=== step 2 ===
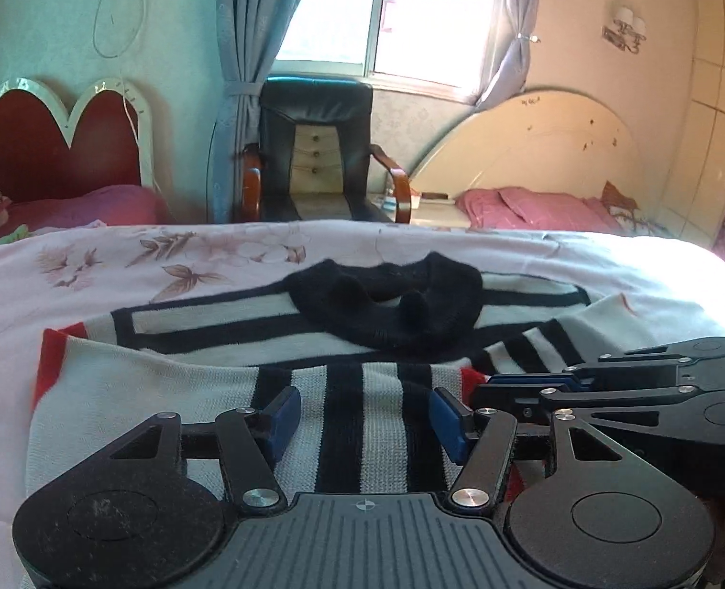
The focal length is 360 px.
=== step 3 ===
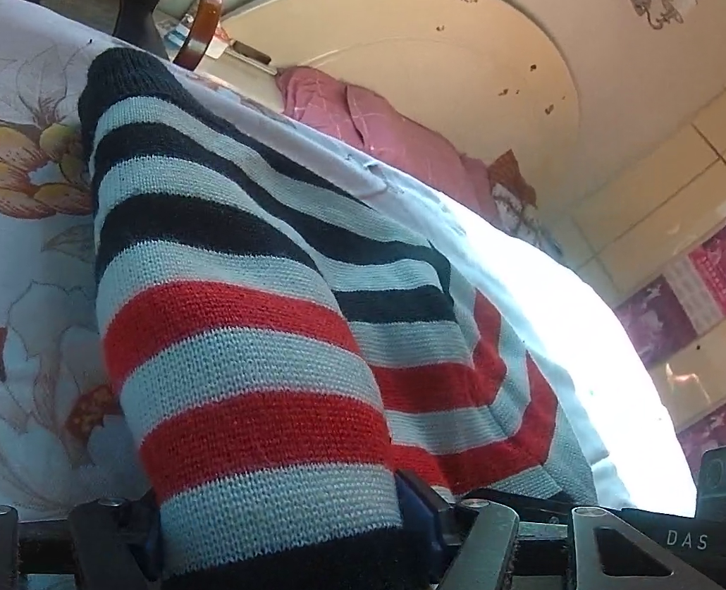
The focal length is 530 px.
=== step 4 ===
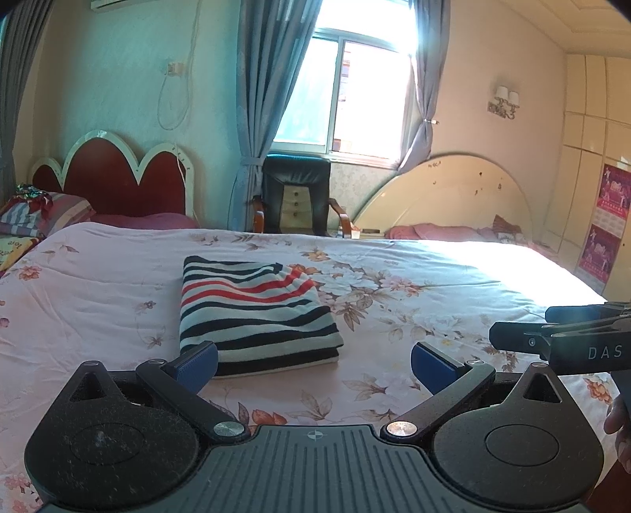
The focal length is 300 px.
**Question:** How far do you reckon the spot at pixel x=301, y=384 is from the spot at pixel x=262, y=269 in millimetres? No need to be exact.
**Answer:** 256

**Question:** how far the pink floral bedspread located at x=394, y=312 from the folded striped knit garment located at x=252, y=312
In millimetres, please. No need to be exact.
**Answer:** 279

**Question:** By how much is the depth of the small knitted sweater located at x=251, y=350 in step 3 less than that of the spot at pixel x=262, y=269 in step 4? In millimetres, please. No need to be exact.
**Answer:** 444

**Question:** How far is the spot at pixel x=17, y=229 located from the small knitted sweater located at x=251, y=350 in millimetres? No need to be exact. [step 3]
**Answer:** 107

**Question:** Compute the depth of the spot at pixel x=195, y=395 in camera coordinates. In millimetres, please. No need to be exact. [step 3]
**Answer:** 106

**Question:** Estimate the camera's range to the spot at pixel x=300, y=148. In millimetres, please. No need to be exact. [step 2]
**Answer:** 1292

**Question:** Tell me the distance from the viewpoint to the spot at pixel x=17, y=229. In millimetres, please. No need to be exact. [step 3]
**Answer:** 153

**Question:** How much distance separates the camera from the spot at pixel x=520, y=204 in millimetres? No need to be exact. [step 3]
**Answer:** 2368

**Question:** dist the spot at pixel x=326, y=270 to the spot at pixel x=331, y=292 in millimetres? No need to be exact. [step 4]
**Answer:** 97

